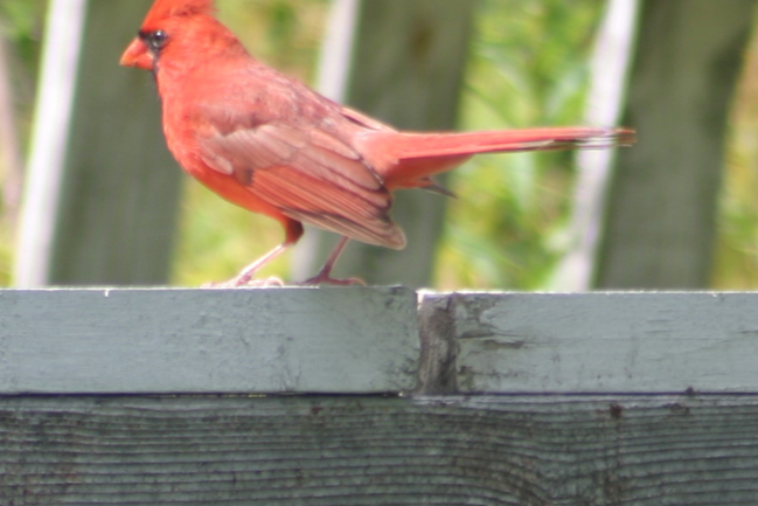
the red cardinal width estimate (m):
0.077
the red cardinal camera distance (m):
0.869
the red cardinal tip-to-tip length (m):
0.190
